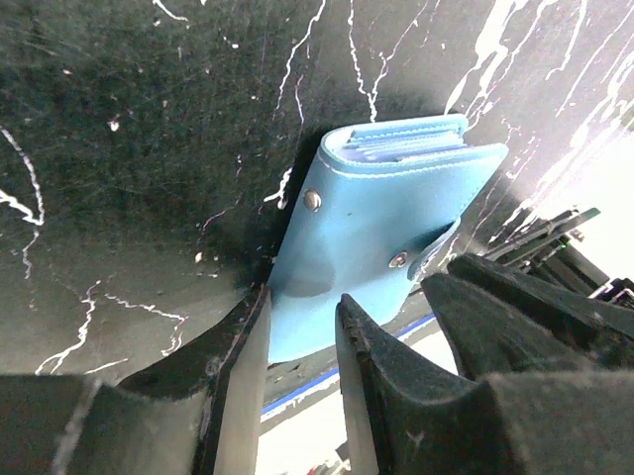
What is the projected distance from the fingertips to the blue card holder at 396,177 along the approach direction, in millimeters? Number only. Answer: 10
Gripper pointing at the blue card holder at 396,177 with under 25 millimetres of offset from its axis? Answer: no
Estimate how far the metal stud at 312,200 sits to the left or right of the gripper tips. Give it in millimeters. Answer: 4 right
